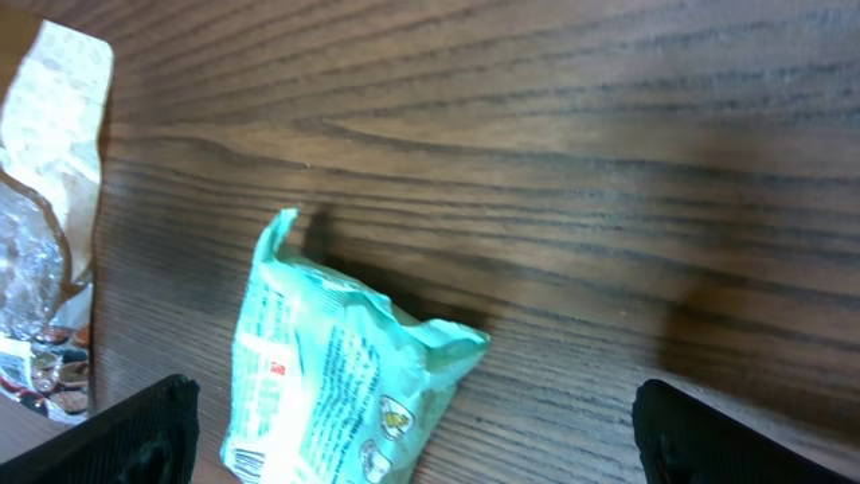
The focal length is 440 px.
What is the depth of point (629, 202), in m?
0.10
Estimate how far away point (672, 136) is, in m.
0.10
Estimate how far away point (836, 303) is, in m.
0.09
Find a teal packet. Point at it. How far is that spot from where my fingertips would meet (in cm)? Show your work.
Where the fingertips would meet: pixel (425, 400), depth ≈ 9.5 cm
Teal packet: pixel (347, 370), depth ≈ 12.1 cm
Forward = object depth − fingertip depth = 12.1 − 9.5 = 2.6 cm
Right of the fingertips ≈ -2.2 cm
Down from the fingertips ≈ 0.1 cm
Straight-line distance = √(forward² + right² + down²) = √(2.6² + (-2.2)² + 0.1²) = 3.4 cm
